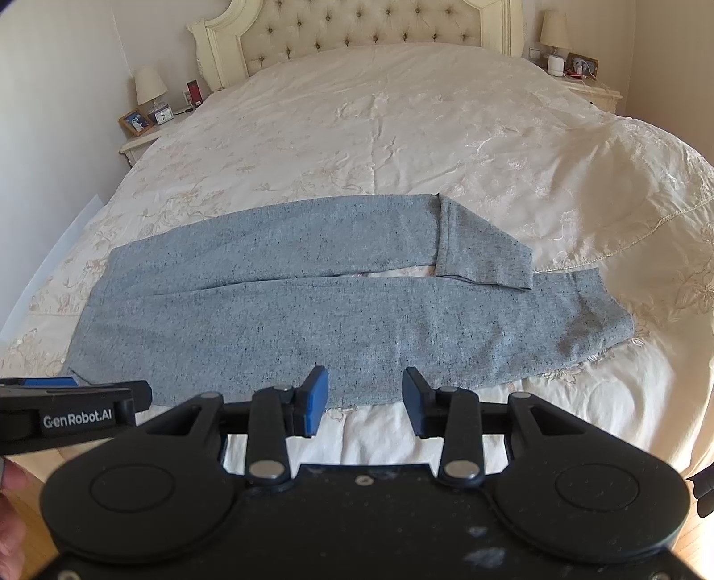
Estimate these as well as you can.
depth reading for the point at (385, 246) (centimetres) = 52
the point at (328, 182) distance from viewpoint (centimetres) = 65
which farther the point at (376, 143) vs the point at (183, 383) = point at (376, 143)
camera range to the point at (391, 72) (centimetres) = 120
depth of the point at (407, 225) (centimetres) = 55
